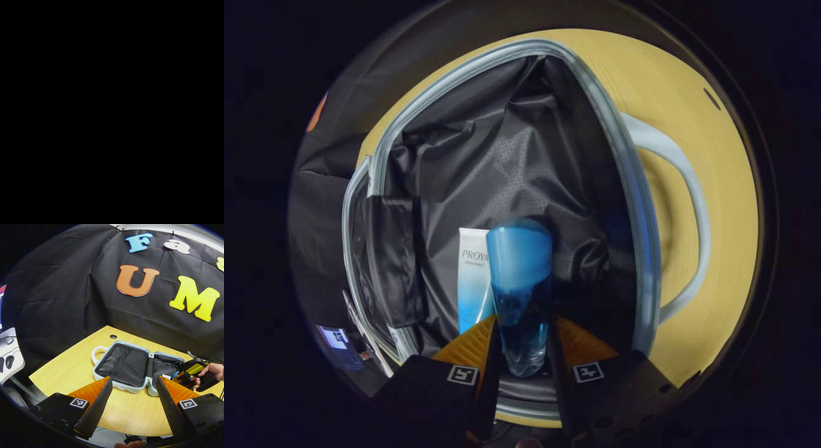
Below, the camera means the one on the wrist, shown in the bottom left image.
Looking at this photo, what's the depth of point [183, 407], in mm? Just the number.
45
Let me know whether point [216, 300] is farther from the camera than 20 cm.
Yep
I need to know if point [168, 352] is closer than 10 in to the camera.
Nope
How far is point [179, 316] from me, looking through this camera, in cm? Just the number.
56
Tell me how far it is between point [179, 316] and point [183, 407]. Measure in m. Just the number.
0.69
